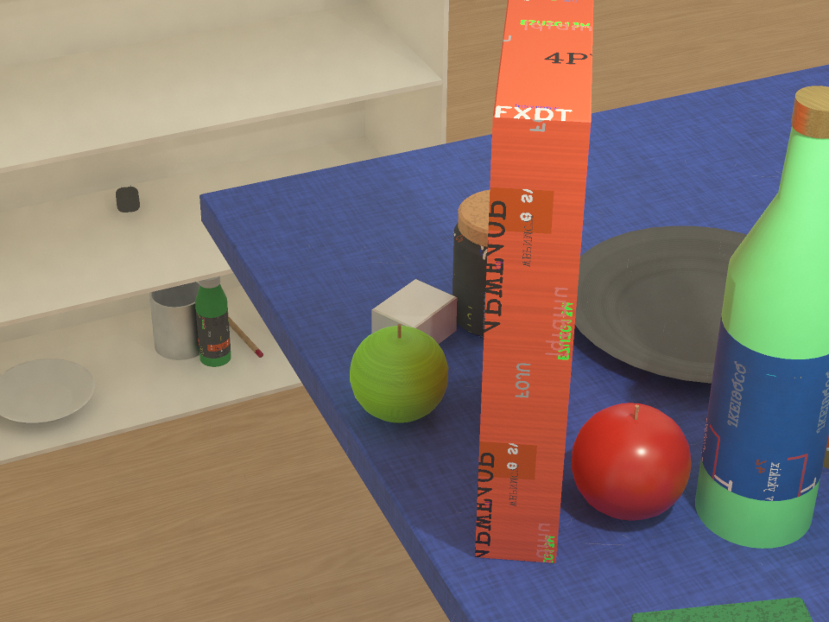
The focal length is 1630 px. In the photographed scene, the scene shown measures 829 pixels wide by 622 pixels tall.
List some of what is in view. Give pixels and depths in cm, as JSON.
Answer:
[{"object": "bottle", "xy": [774, 356], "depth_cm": 95.8}, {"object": "box", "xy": [533, 273], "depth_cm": 90.6}]

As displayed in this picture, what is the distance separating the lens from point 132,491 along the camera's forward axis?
209.8 centimetres

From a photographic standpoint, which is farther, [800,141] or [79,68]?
[79,68]

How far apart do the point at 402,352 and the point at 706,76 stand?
2097mm

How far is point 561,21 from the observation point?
0.949 meters

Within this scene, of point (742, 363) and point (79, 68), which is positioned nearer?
point (742, 363)

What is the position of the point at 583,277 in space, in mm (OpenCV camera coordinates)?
(131, -26, 1266)

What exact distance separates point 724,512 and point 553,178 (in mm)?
288

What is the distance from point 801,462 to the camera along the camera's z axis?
1.006 m

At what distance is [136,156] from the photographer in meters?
2.278

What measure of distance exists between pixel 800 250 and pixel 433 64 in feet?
4.073

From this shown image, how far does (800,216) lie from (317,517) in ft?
4.019

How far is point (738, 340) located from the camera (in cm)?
97.0

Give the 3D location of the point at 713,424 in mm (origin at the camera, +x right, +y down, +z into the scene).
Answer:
(187, 71, 1020)

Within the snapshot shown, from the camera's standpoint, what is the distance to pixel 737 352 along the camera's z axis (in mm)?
974

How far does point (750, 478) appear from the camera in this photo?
3.322 ft

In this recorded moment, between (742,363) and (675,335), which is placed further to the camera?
(675,335)

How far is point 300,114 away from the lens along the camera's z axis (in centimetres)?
235.4
